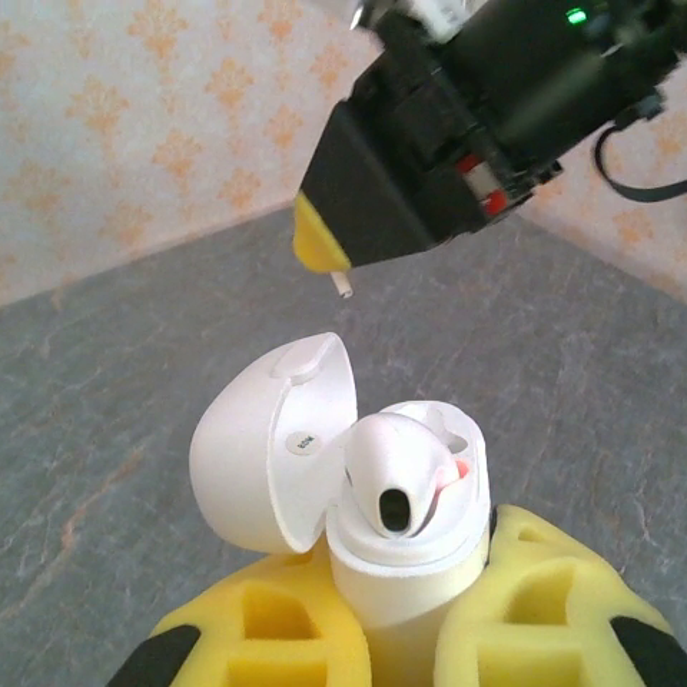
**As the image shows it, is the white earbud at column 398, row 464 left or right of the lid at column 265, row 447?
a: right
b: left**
a: right

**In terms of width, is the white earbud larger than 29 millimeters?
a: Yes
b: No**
b: No

